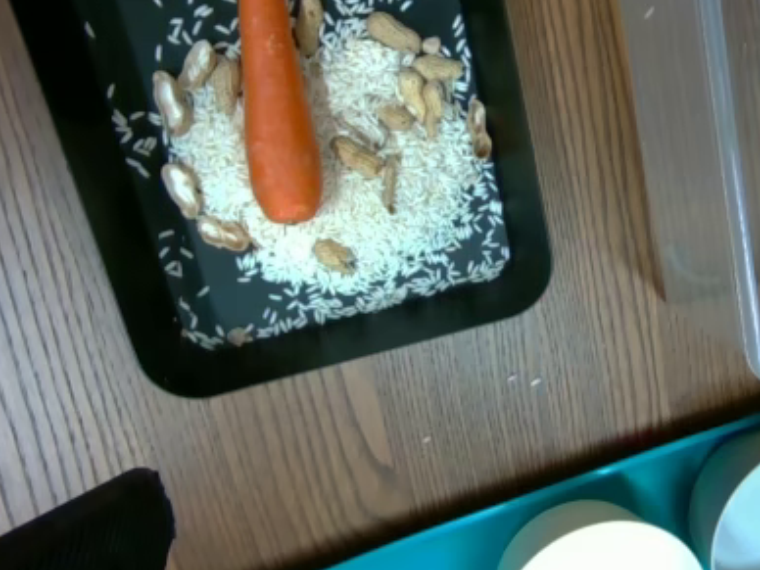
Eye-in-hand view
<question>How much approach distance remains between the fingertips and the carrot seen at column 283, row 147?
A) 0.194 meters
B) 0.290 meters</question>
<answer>A</answer>
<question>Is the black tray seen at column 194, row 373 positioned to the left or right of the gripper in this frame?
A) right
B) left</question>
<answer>B</answer>
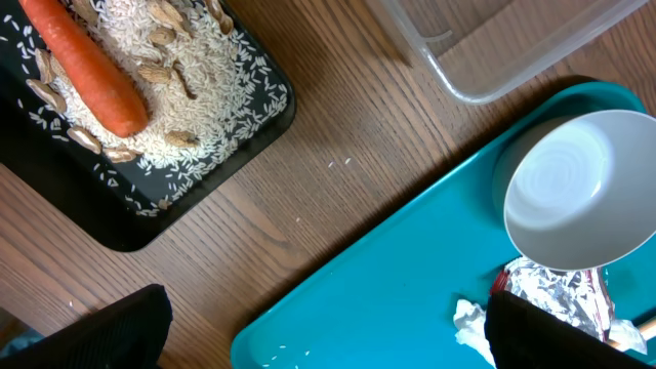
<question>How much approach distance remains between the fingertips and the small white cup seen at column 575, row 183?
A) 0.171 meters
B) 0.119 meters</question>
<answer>A</answer>
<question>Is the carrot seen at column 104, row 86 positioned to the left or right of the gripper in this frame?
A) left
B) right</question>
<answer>A</answer>
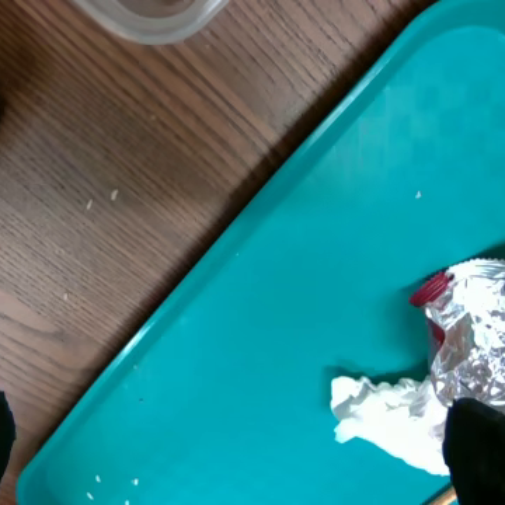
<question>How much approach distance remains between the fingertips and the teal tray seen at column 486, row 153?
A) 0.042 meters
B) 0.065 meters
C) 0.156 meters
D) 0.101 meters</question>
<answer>C</answer>
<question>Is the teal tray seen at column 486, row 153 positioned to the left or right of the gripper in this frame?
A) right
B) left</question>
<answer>A</answer>
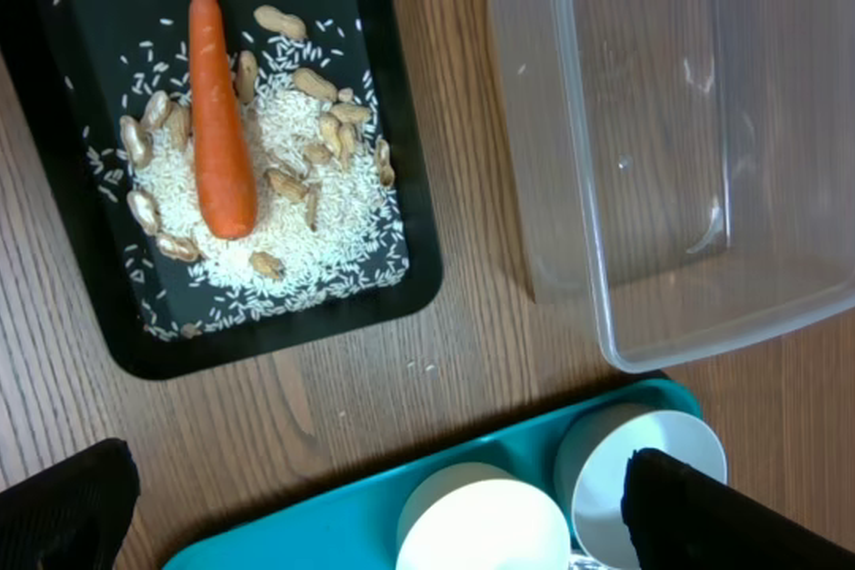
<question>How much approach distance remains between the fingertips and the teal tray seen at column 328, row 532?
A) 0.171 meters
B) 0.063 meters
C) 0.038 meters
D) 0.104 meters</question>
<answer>A</answer>
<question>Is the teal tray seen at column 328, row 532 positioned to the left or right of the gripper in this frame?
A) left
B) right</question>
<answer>A</answer>
